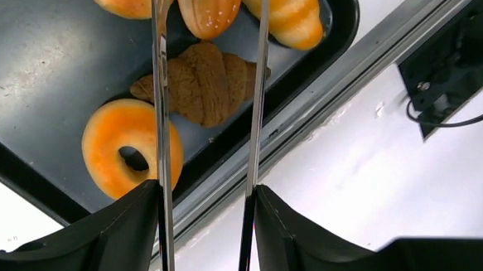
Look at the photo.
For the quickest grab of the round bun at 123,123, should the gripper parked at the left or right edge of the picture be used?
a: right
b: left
b

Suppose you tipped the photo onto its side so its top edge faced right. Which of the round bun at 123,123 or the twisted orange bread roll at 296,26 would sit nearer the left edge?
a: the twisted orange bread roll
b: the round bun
b

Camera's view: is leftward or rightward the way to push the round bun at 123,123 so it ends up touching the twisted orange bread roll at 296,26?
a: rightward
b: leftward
a

